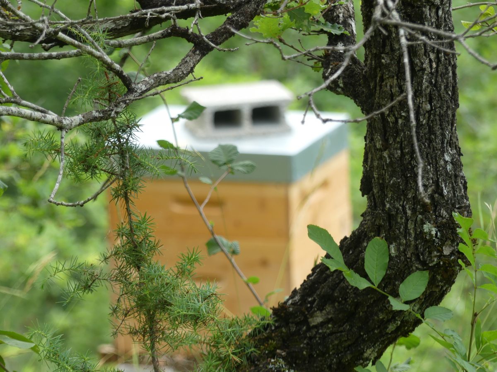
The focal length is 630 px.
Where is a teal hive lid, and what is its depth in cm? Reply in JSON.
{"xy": [256, 149], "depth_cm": 141.5}
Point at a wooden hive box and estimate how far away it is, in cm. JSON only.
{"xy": [253, 205], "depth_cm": 141.3}
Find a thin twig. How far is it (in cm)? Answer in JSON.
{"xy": [203, 215], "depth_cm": 87.9}
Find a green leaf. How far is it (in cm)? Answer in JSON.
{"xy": [376, 260], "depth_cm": 66.0}
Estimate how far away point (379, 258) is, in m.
0.66
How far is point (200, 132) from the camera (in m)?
1.53
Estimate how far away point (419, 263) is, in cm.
69.1
